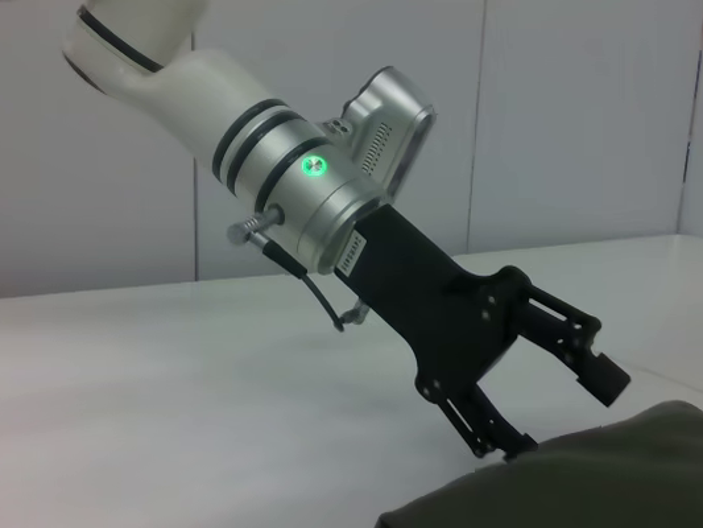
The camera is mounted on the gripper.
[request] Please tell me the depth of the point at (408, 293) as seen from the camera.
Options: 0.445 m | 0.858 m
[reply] 0.445 m
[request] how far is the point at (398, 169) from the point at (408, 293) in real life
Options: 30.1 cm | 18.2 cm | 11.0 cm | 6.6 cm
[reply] 11.0 cm
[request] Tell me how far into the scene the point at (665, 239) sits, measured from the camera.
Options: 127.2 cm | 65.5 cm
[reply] 127.2 cm
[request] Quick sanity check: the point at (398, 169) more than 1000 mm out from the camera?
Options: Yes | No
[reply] No
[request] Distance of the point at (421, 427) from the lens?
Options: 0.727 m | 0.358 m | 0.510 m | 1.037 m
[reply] 0.510 m
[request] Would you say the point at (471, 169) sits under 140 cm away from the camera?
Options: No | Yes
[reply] Yes
